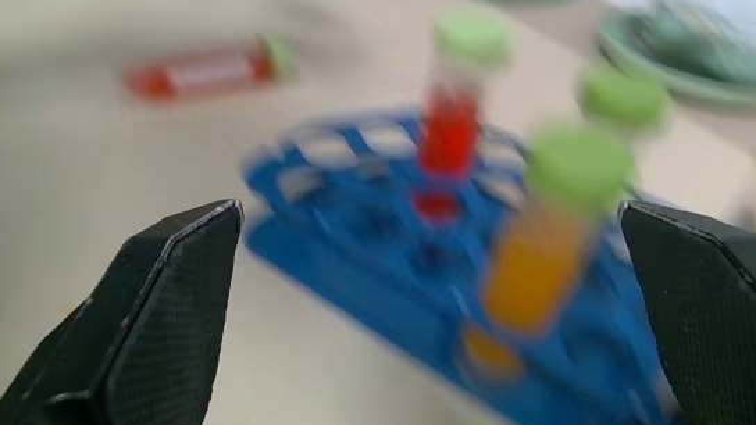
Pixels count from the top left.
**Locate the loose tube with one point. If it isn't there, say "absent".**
[207, 70]

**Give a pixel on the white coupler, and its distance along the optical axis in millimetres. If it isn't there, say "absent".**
absent

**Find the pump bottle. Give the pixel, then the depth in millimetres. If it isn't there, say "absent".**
absent

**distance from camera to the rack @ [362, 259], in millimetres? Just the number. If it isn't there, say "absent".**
229

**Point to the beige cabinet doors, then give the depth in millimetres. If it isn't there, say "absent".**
absent

